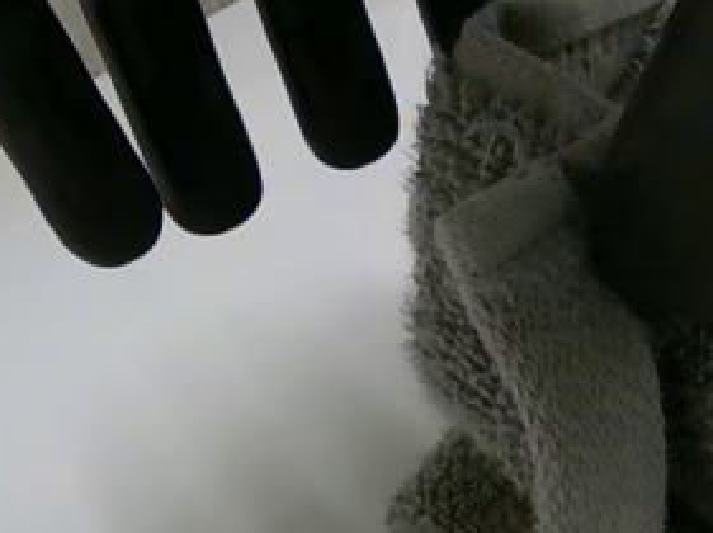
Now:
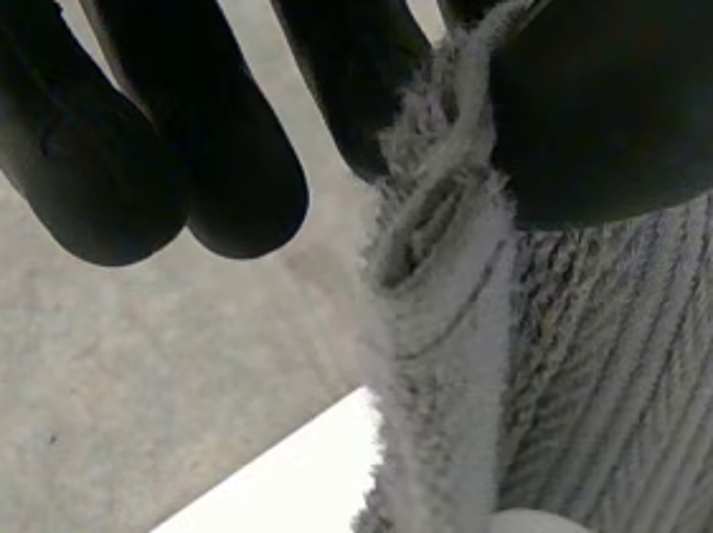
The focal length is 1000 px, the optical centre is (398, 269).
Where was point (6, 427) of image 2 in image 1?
out of view
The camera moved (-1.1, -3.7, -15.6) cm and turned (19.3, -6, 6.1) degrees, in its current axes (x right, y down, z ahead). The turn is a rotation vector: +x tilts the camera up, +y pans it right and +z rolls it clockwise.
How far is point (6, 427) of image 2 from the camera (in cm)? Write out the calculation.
Same point in image 1: out of view, so can't triangulate
Depth ≈ 71.6 cm
